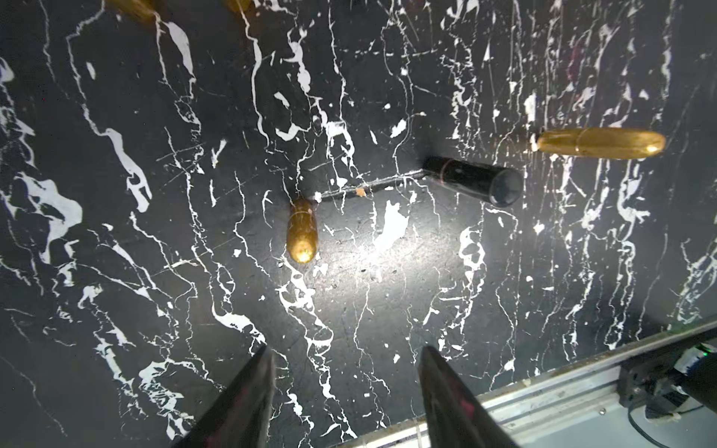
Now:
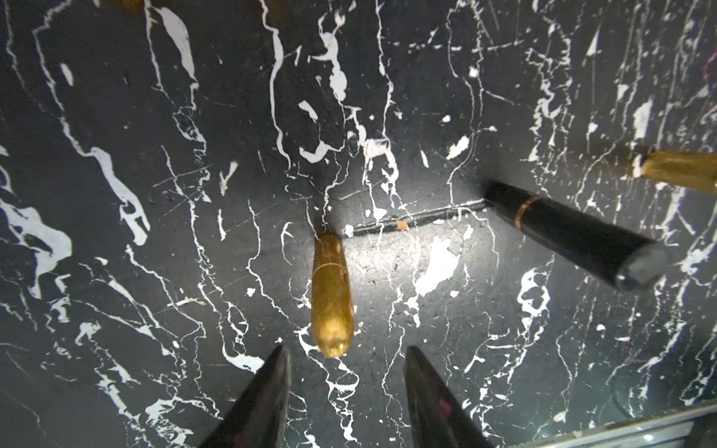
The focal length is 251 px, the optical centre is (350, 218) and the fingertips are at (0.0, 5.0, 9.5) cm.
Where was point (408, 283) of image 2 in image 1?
[369, 242]
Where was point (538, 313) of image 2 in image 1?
[477, 267]
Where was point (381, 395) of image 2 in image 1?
[354, 349]
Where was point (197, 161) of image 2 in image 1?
[193, 139]
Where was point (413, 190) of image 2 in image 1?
[367, 162]
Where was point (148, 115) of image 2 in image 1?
[154, 102]
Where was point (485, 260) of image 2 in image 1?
[429, 221]
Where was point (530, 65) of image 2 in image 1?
[444, 67]
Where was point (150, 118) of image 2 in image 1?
[156, 104]
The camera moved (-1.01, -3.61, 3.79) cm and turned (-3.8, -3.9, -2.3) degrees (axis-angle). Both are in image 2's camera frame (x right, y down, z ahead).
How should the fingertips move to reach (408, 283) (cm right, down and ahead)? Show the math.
In image 1: (369, 242)
Lens distortion: small
Corrected for the turn = (369, 242) rotated by (3.8, 3.9, 2.3) degrees = (386, 226)
Parallax in y = 226 - 283 = -57 px
Pixels from centre = 226 - 218 = 8 px
Depth = (focal length × move down - pixels from centre × move ahead) / parallax = (251 × (-3.61) - 8 × 3.79) / (-57) = (-906.11 - 30.32) / (-57) = -936.43 / (-57) = 16.4 cm
Right of the camera ≈ 3.8 cm
Down from the camera ≈ 4.0 cm
From the fingertips = (right, down, depth) - fingertips = (3.8, 4.0, 16.4) - (0.0, 5.0, 9.5) = (3.8, -1.0, 6.9) cm
Between the fingers? no
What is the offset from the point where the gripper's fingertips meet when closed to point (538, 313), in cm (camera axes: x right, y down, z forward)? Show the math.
In image 1: (477, 267)
Lens distortion: small
Corrected for the turn = (477, 267) rotated by (3.8, 3.9, 2.3) degrees = (496, 257)
Parallax in y = 257 - 313 = -56 px
Pixels from centre = 257 - 218 = 39 px
Depth = (focal length × move down - pixels from centre × move ahead) / parallax = (251 × (-3.61) - 39 × 3.79) / (-56) = (-906.11 - 147.81) / (-56) = -1053.92 / (-56) = 18.8 cm
Right of the camera ≈ 14.2 cm
Down from the camera ≈ 6.7 cm
From the fingertips = (right, down, depth) - fingertips = (14.2, 6.7, 18.8) - (0.0, 5.0, 9.5) = (14.2, 1.7, 9.3) cm
Between the fingers? no
